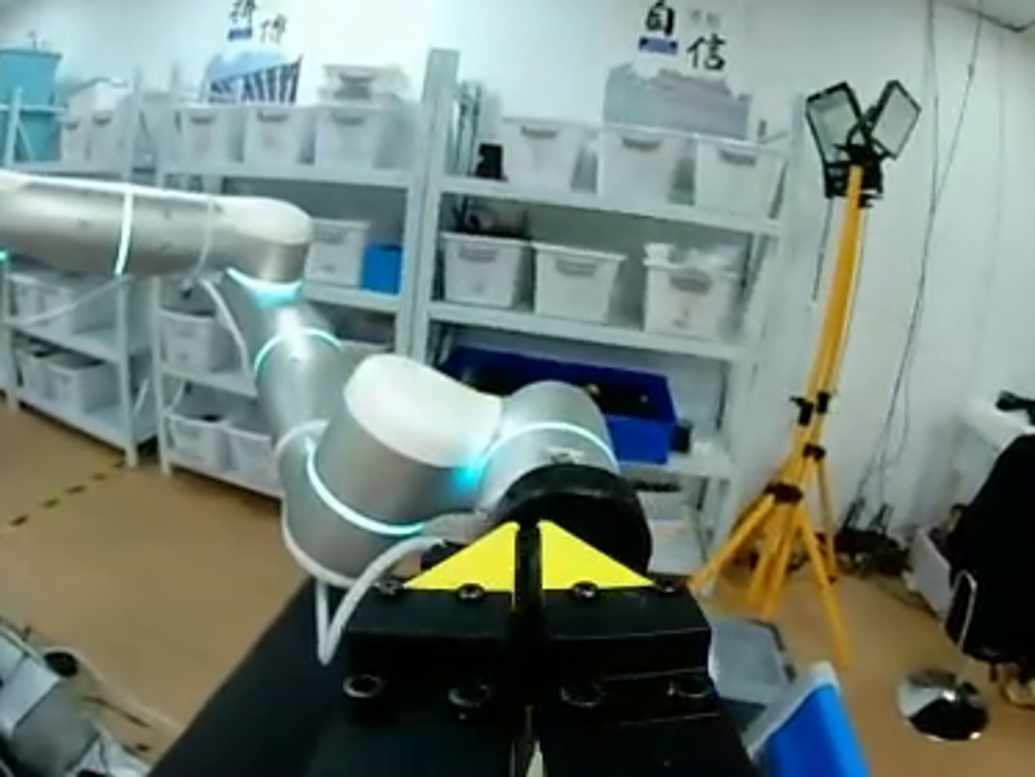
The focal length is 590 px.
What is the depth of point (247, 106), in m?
1.929
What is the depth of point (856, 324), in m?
2.221
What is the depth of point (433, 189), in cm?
186.0
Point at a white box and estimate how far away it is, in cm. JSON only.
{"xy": [571, 277], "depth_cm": 185.7}
